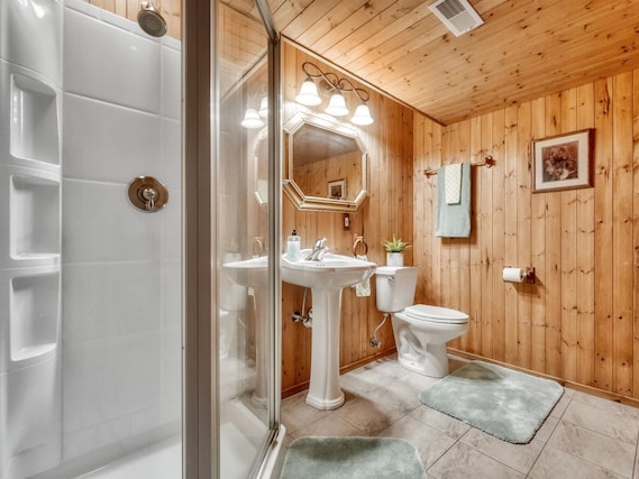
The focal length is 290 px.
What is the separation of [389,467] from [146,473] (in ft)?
3.00

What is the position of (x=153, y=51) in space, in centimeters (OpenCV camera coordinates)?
(-60, -69, 110)

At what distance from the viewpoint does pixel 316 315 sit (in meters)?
1.69

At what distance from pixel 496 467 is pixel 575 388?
1.13m

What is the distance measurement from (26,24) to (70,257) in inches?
25.7

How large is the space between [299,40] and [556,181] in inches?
76.6

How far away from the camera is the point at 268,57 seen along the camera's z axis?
1.41 m

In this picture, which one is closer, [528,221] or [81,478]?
[81,478]

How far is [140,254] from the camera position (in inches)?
42.4

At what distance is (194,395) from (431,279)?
2.37 meters

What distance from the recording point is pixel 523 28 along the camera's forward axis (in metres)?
1.45

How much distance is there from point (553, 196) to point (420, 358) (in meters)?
1.51

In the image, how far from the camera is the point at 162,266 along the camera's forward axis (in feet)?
3.66

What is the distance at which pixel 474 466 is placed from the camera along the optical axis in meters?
1.24

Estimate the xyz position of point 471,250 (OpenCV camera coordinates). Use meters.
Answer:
(1.27, 0.09, 2.39)

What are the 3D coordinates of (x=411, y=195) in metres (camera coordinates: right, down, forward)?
(0.88, -0.41, 2.73)

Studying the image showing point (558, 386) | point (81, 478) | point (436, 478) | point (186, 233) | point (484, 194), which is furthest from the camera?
point (484, 194)

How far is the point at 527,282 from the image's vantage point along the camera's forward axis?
210 cm

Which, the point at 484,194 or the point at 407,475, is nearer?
the point at 407,475

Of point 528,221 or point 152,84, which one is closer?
point 152,84

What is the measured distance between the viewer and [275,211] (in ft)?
4.79

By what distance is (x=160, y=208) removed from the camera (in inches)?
43.0

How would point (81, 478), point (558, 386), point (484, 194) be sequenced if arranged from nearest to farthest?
point (81, 478) < point (558, 386) < point (484, 194)
